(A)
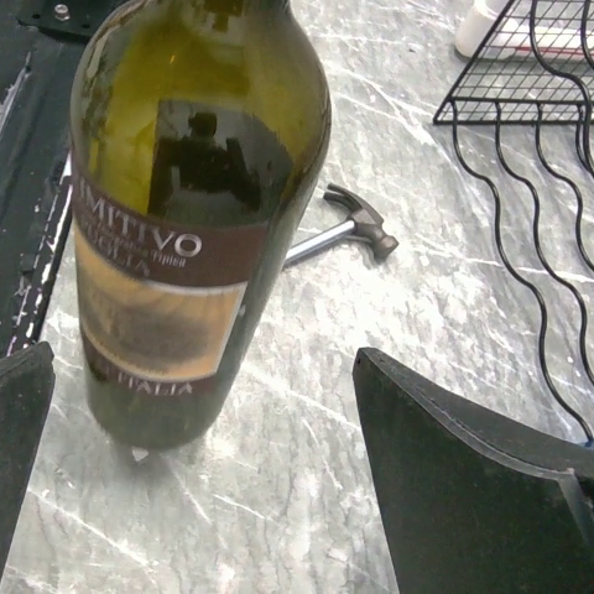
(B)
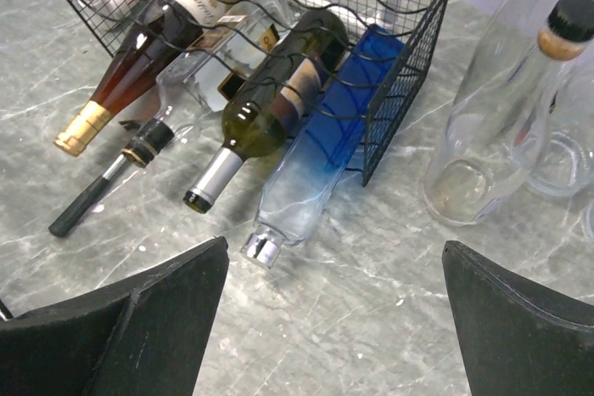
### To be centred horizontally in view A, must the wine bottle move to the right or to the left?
Right

